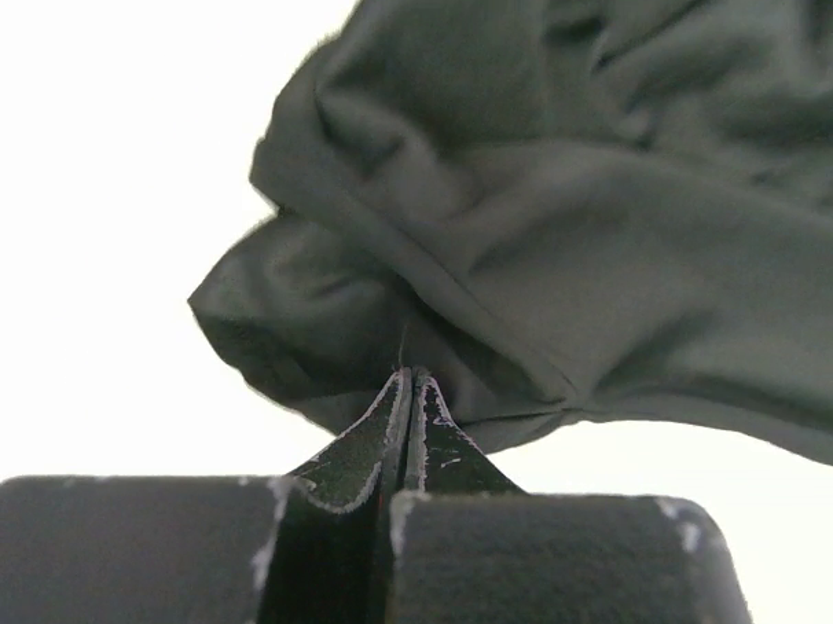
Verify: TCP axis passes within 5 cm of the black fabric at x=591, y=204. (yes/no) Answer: no
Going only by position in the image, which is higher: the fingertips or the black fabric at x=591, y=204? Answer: The black fabric at x=591, y=204.
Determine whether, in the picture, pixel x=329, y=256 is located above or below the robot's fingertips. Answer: Above.
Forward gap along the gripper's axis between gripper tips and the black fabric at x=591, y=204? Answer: 10.4 cm.
